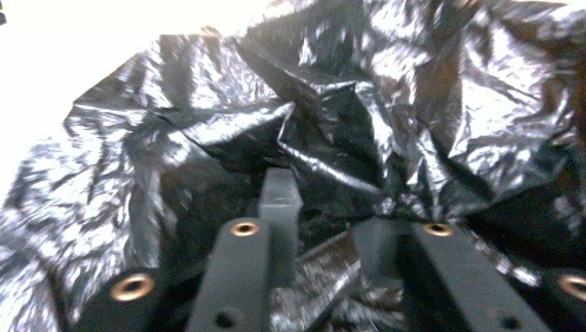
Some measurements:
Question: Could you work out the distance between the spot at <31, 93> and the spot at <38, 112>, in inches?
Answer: 1.0 in

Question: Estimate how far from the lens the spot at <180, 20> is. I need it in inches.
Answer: 13.3 in

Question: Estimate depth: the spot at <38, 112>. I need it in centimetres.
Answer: 35.2 cm

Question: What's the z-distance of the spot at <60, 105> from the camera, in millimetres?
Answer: 351 mm

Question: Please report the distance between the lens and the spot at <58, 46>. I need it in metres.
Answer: 0.352 m

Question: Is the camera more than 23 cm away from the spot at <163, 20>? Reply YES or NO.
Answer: YES

